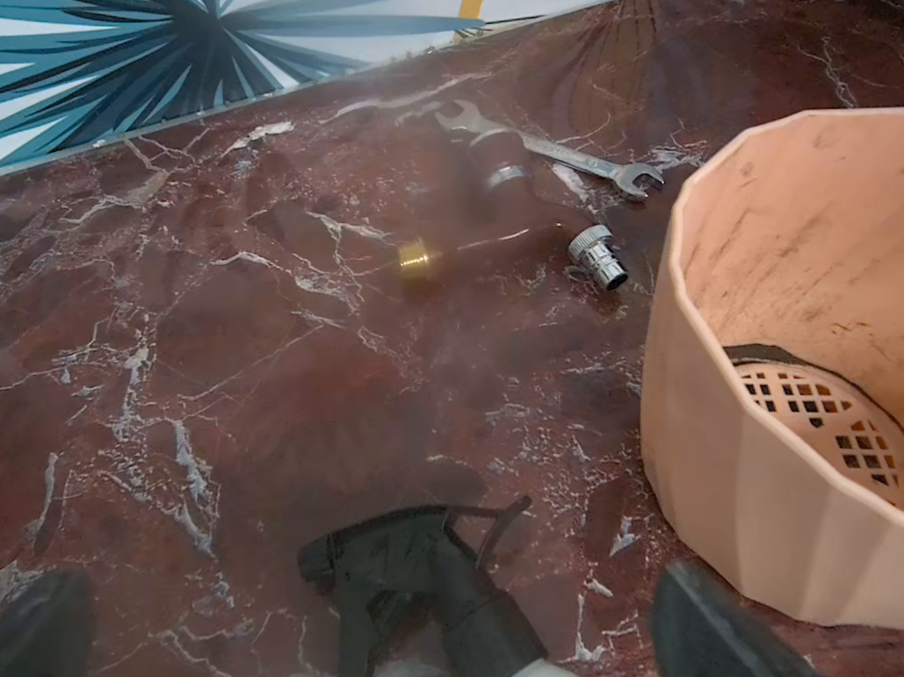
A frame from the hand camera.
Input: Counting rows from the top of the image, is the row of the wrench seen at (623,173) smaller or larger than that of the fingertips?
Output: Smaller
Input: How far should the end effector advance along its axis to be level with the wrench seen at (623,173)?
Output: Around 27.2 centimeters
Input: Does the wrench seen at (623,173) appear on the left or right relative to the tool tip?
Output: Right
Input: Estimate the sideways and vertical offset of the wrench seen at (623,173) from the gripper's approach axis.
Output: 15.3 centimeters right and 3.0 centimeters down
